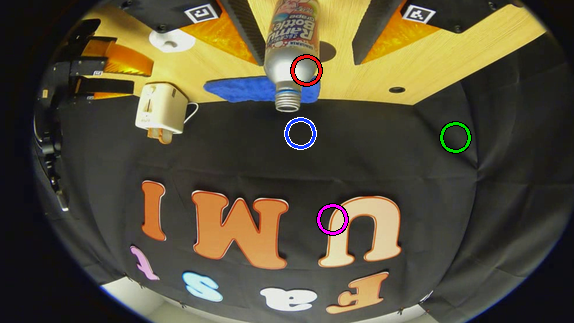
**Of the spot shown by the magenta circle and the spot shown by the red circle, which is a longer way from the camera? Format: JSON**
{"value": "spot shown by the magenta circle"}

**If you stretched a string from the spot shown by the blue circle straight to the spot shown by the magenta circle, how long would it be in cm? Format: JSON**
{"value_cm": 34}

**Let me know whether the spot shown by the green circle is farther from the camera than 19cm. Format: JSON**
{"value": true}

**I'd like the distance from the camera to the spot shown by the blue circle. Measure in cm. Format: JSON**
{"value_cm": 61}

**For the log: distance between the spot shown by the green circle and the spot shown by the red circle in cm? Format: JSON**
{"value_cm": 66}

